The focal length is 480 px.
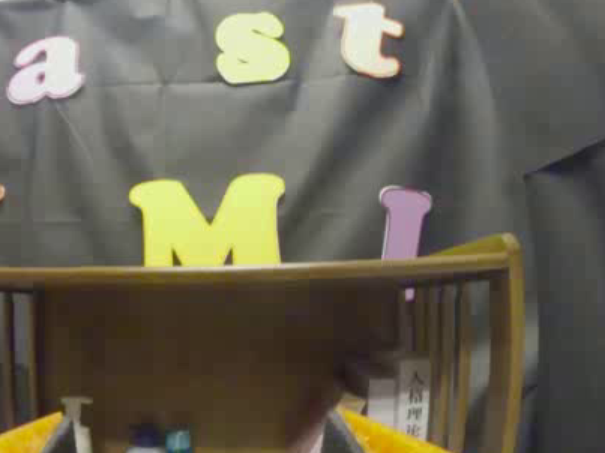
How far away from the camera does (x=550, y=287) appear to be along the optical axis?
970mm

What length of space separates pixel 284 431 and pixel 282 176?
670mm

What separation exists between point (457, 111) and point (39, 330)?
3.689 ft

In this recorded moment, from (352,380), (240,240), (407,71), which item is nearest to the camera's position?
(352,380)

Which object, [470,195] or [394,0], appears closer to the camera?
[470,195]

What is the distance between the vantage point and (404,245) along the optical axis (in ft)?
3.663

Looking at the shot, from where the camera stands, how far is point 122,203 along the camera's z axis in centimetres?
106.1

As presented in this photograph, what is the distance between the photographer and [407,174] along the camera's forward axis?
1154mm

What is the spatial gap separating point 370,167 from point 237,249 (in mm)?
388

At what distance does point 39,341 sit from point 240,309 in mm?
317

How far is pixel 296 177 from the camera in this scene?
3.672ft

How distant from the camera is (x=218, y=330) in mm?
670

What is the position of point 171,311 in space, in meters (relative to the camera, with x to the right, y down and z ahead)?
(-0.185, 0.142, 0.670)

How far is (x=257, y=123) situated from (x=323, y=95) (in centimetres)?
19.1

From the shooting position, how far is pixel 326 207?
112.4cm

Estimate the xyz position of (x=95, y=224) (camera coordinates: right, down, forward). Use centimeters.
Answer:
(-46.9, -0.6, 103.2)

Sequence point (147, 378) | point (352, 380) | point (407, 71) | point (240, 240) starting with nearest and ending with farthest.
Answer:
point (352, 380)
point (147, 378)
point (240, 240)
point (407, 71)

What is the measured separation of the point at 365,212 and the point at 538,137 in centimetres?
47.1

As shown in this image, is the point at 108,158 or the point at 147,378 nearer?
the point at 147,378

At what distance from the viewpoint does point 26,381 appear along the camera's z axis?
2.006 feet

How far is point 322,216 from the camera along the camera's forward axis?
1.117 metres

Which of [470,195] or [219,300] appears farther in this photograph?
[470,195]

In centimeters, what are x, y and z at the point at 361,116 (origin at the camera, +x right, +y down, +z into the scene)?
(15.3, -31.1, 117.5)
